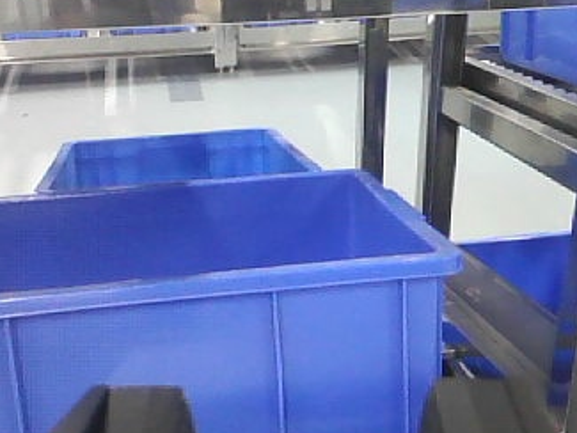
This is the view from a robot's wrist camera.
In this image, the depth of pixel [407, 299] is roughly 26.1 in.
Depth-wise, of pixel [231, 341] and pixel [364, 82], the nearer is pixel [231, 341].
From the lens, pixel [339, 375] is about 26.4 in away.
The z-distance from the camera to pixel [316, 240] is 38.3 in.
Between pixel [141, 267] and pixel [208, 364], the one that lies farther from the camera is pixel [141, 267].
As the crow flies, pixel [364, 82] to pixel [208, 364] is 29.8 in.
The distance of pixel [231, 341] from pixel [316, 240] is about 13.4 in.
